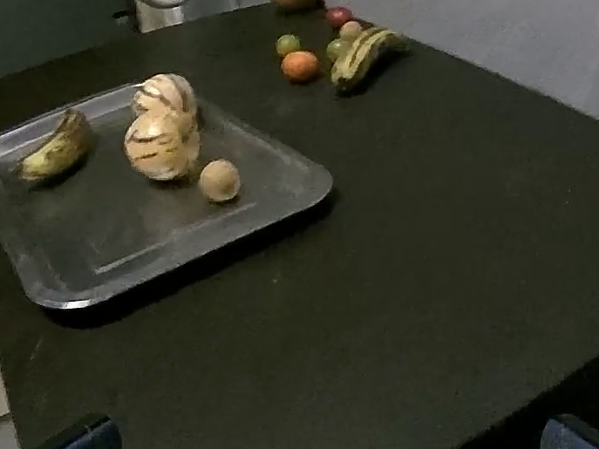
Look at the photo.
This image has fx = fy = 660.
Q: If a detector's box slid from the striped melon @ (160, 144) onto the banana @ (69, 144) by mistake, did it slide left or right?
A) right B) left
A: B
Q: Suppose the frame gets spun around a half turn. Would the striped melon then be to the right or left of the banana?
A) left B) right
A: A
